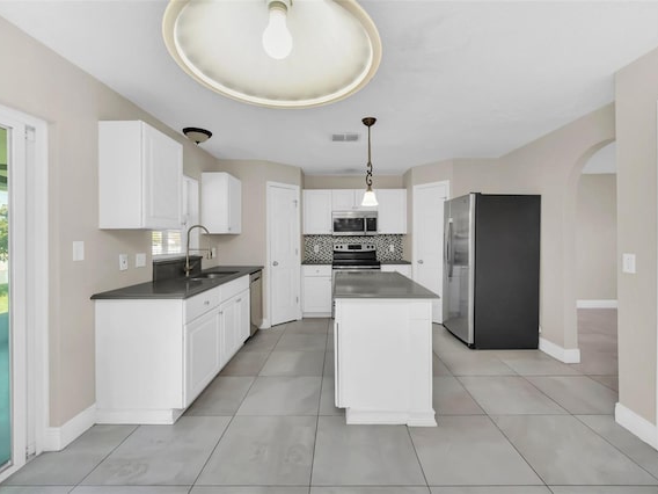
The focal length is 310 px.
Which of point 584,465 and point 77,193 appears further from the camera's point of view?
point 77,193

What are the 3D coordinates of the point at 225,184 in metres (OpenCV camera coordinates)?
(-1.31, -0.79, 3.96)

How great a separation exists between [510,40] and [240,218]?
364 cm

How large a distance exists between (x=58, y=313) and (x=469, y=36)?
3002 mm

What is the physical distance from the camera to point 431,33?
1.72m

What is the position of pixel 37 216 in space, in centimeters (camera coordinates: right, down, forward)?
(-177, -19, 195)

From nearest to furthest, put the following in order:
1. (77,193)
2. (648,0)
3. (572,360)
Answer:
1. (648,0)
2. (77,193)
3. (572,360)

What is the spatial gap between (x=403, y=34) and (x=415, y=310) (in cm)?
171

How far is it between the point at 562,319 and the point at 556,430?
159 cm

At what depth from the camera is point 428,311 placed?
7.01 feet

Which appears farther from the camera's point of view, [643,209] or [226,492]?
[643,209]

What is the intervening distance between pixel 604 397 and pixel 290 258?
3902mm

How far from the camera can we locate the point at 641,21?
5.29 feet

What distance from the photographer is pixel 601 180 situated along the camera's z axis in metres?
5.32

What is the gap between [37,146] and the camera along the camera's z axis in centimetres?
197

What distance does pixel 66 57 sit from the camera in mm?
2019

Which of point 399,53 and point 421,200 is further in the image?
point 421,200

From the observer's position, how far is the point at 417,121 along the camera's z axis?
118 inches

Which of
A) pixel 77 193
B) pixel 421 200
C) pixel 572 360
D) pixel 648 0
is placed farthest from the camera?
pixel 421 200

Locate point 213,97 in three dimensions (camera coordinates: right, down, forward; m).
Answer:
(-0.93, -1.21, 2.54)

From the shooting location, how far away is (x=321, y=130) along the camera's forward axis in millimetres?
3280

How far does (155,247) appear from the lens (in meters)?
3.16

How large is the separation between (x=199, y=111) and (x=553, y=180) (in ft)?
12.1
